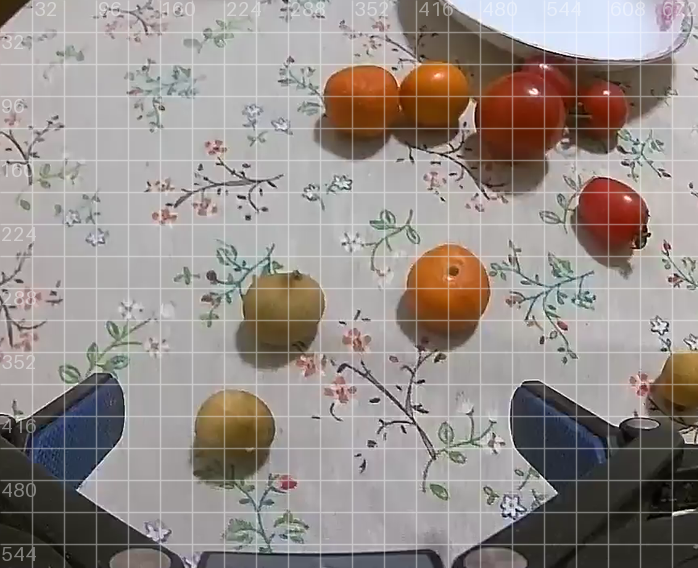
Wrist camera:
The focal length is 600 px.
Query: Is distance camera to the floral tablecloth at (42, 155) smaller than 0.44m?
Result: Yes.
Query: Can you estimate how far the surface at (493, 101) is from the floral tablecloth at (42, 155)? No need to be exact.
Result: Just about 0.22m.
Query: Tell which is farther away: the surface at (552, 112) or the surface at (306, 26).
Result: Probably the surface at (306, 26).
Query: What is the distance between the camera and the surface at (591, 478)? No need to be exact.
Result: It's 0.08m away.
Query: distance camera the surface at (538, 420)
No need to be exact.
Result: The camera is 0.13m from the surface at (538, 420).
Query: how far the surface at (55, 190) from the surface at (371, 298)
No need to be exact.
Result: They're about 0.16m apart.
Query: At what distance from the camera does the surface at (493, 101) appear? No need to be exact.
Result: The surface at (493, 101) sits about 0.26m away.
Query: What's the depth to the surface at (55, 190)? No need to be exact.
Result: Maybe 0.26m.
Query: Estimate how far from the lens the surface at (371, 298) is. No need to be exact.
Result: Roughly 0.24m from the viewpoint.
